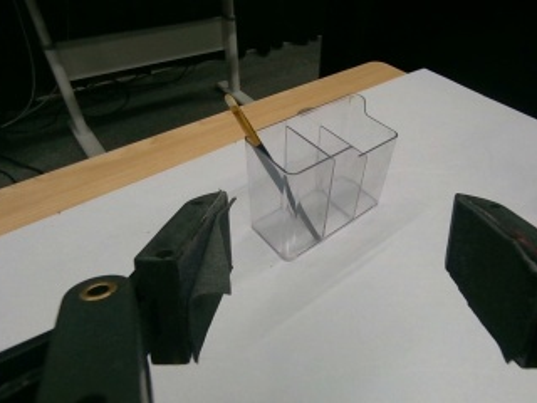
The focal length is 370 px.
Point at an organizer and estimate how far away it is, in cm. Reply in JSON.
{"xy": [323, 190], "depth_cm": 29.1}
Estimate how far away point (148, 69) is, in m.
1.982
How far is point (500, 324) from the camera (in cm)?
7.8
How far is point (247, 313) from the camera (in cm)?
28.7
